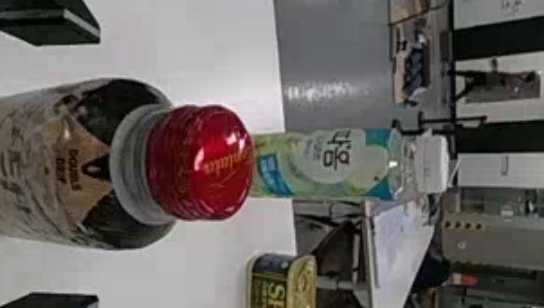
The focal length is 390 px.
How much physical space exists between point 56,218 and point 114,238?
2.0 cm

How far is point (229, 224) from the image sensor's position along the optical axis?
349mm

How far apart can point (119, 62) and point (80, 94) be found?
0.129 metres

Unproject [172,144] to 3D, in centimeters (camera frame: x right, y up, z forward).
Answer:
(-3.0, 0.3, 11.7)

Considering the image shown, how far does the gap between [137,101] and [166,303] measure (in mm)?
197

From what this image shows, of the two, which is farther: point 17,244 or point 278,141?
point 278,141

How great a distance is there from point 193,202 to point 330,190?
0.612 ft

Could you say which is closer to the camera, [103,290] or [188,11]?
[103,290]

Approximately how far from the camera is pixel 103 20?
239mm

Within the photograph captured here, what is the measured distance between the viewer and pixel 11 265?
0.629ft

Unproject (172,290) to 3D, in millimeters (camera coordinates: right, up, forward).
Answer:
(-74, -102, 286)

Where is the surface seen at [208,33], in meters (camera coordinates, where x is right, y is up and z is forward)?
(-0.053, 0.099, 0.327)

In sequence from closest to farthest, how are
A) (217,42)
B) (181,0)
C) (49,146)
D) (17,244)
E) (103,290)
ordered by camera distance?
(49,146) → (17,244) → (103,290) → (181,0) → (217,42)

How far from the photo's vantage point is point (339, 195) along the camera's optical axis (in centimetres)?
29.2

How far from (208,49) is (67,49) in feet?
0.414

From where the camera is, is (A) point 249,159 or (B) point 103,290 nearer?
(A) point 249,159

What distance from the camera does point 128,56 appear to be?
0.839ft

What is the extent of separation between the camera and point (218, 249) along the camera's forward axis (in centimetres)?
33.5

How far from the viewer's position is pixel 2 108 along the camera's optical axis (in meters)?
0.148

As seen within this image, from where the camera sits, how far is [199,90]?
12.46 inches

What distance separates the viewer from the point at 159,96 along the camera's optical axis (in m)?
0.148

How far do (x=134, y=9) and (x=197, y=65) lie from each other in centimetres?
6.7

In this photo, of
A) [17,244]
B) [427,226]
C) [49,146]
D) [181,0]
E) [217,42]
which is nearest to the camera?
[49,146]
